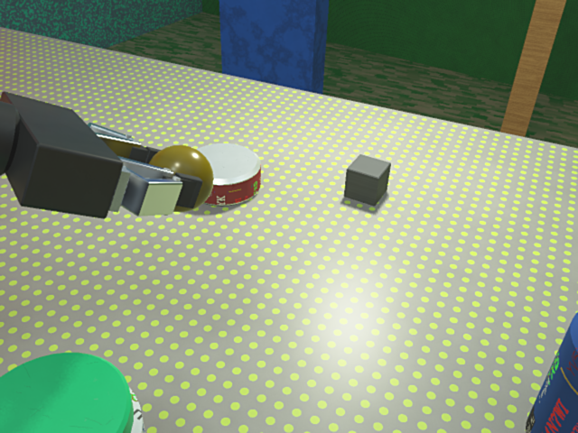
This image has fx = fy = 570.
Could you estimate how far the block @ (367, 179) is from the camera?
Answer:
24 inches
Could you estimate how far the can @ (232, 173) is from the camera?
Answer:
24 inches
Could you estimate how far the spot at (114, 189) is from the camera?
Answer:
12 inches
